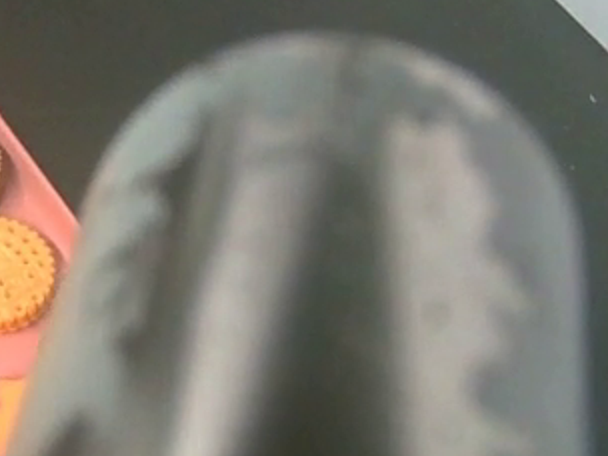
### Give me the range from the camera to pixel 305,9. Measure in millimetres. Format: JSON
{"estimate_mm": 477}

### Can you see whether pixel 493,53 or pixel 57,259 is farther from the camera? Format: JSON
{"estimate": "pixel 493,53"}

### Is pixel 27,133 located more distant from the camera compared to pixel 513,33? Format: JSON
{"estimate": false}

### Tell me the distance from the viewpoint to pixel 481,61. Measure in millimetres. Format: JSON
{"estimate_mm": 507}

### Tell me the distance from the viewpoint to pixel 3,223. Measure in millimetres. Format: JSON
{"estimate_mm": 326}

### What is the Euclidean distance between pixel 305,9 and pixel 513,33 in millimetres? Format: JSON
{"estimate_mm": 136}

